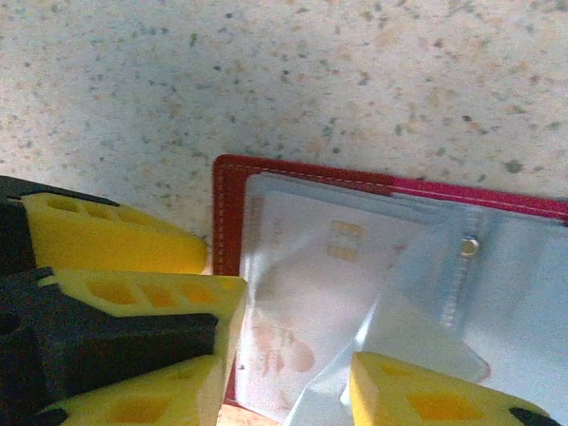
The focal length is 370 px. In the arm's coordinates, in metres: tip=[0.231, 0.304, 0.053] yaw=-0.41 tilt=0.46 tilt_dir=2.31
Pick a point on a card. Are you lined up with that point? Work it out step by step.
Card: pixel (295, 275)
Going straight down, the gripper lands at: (322, 314)
Error right in the picture ≈ -0.010 m
Error up in the picture ≈ 0.012 m
Picture right, in the arm's axes = (cos(yaw), sin(yaw)) = (cos(-0.41), sin(-0.41)) = (0.917, -0.399)
Picture up, in the arm's axes = (-sin(yaw), cos(yaw)) = (0.399, 0.917)
Move = error right × picture right + error up × picture up = -0.010 × (0.917, -0.399) + 0.012 × (0.399, 0.917) = (-0.004, 0.015) m
Target = tip + move = (0.231, 0.304) + (-0.004, 0.015) = (0.227, 0.319) m
Length of the move = √((-0.004)² + 0.015²) = 0.016 m
Lined up (within 0.02 m)? 0.016 < 0.02, so yes
